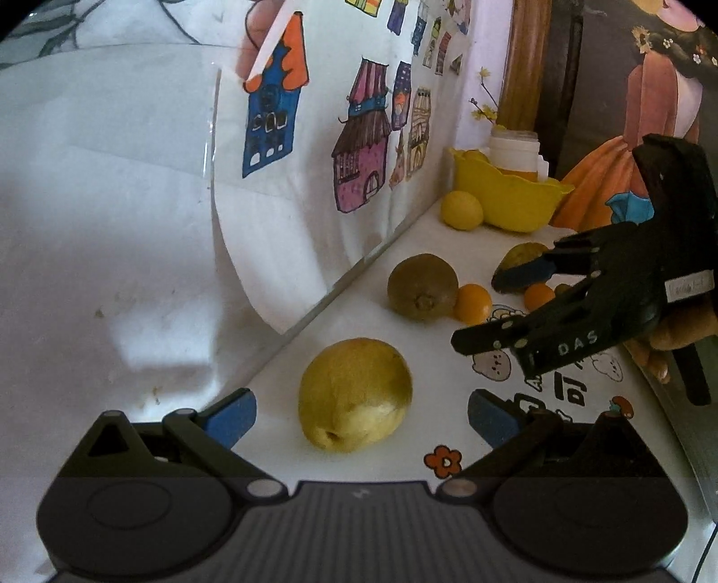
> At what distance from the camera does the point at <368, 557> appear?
around 1.6 inches
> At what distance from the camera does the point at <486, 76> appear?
around 18.9 inches
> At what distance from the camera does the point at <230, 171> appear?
around 4.9 inches
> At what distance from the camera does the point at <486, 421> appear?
around 4.7 inches
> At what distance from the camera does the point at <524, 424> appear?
around 3.7 inches
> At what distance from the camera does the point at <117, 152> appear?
around 3.0 inches
